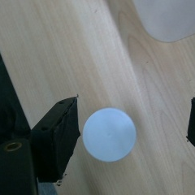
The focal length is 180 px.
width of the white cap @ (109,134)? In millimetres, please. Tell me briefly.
About 40 mm.
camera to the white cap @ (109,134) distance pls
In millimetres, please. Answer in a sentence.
It's roughly 131 mm from the lens.
